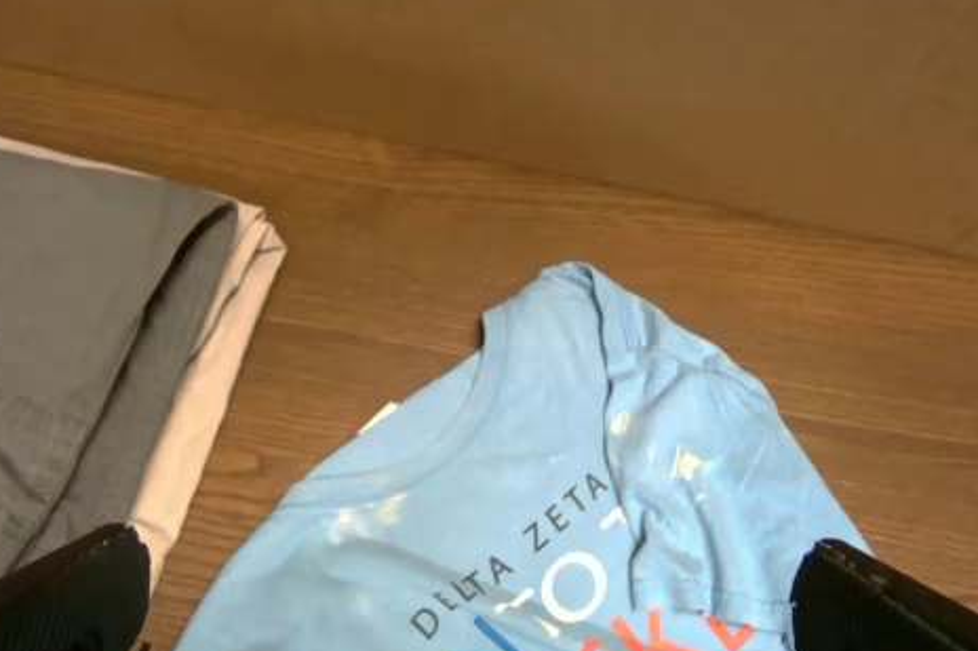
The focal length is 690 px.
The grey trousers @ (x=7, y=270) are positioned to the gripper's left.
The TCP must translate sideways to align with the light blue T-shirt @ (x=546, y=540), by 4.1 centimetres right.
The left/right gap between the gripper fingers and the white cloth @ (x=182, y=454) measures 16.8 centimetres left.
The forward offset of the light blue T-shirt from the gripper's fingertips along the gripper's pointing direction is 23.3 centimetres.
For the fingertips to be even with the grey trousers, the arm must advance 26.5 centimetres.
The gripper's remaining advance to be level with the white cloth is 24.5 centimetres.
